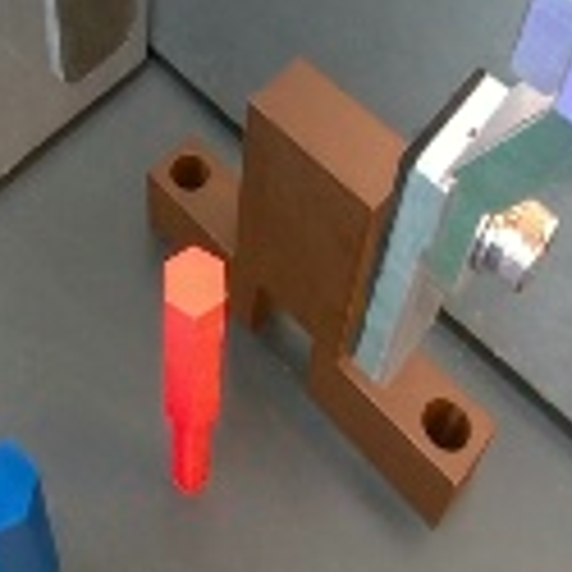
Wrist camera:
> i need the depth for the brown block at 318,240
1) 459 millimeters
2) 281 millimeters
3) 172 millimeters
2) 281 millimeters
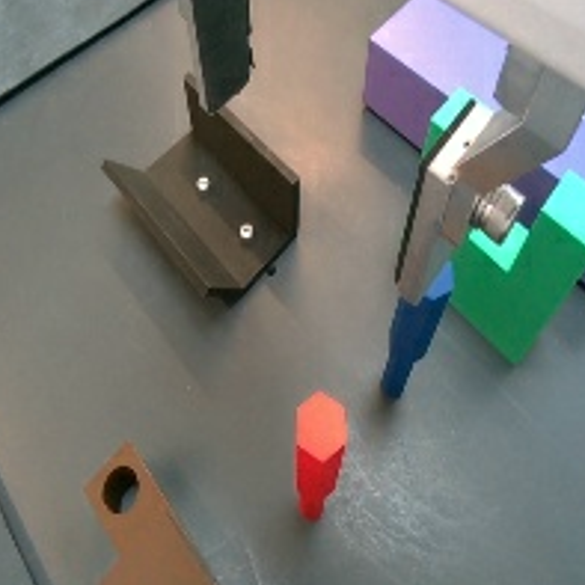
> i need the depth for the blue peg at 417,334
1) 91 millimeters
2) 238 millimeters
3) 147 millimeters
2) 238 millimeters
